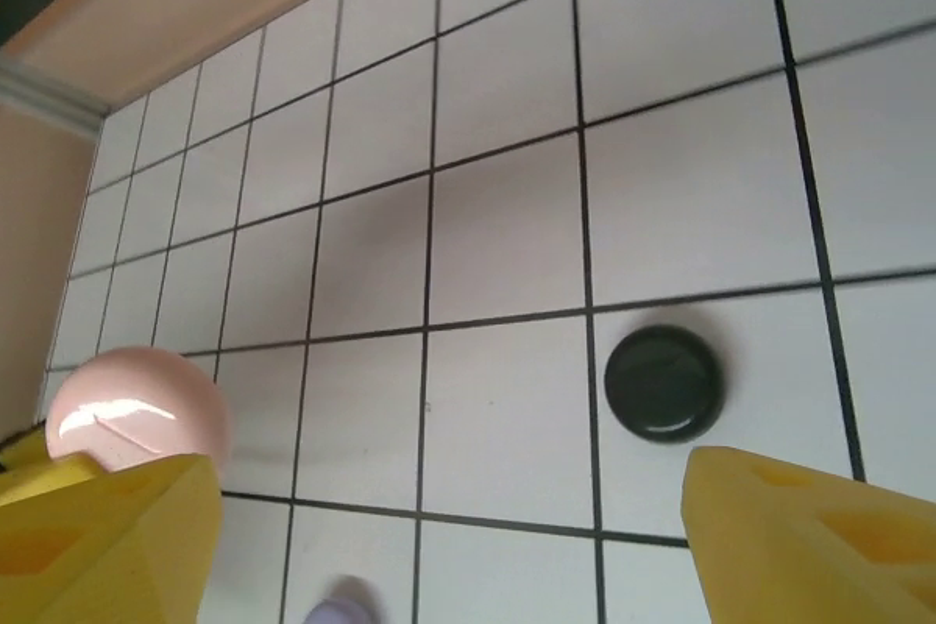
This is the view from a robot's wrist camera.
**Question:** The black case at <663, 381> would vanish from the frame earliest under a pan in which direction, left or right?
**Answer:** left

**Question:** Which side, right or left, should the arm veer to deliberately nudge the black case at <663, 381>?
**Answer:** right

